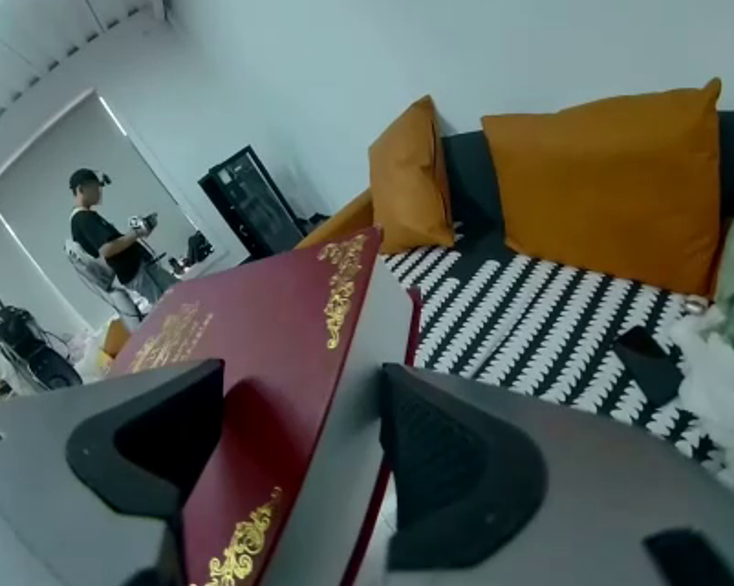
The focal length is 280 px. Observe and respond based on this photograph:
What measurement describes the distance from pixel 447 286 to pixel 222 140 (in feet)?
8.306

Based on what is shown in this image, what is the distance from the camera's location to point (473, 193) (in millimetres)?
877

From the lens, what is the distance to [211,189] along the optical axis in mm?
1896

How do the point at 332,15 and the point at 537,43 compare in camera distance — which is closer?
the point at 537,43

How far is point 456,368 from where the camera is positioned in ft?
2.062

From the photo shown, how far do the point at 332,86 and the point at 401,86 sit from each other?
436 millimetres

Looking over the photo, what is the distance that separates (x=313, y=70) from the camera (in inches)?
41.15

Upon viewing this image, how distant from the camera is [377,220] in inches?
39.38

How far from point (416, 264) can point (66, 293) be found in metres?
3.395

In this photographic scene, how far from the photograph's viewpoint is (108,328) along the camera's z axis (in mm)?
1984

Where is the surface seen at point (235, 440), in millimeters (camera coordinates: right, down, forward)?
(-41, 51, 84)

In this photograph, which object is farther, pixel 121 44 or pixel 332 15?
pixel 121 44

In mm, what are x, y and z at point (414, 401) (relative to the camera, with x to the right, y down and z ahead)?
(14, 31, 81)

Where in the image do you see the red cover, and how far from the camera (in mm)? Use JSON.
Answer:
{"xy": [255, 368], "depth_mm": 97}

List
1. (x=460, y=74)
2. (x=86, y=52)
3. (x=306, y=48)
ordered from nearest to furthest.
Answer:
(x=460, y=74) < (x=306, y=48) < (x=86, y=52)

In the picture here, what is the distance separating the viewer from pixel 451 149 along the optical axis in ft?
2.805

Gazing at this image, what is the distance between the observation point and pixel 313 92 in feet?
3.896

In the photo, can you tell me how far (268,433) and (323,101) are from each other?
1534 millimetres
